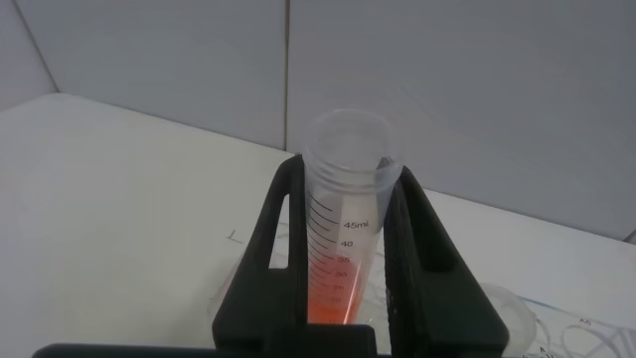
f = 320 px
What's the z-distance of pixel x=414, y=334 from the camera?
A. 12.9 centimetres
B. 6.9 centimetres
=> B
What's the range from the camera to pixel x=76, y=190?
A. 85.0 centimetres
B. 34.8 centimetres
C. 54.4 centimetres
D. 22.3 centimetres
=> B
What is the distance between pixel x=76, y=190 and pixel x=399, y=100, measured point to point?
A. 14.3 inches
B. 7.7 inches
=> A
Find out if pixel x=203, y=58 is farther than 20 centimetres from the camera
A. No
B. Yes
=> B
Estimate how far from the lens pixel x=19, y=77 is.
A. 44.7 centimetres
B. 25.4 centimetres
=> A
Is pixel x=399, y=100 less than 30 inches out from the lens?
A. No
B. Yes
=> B
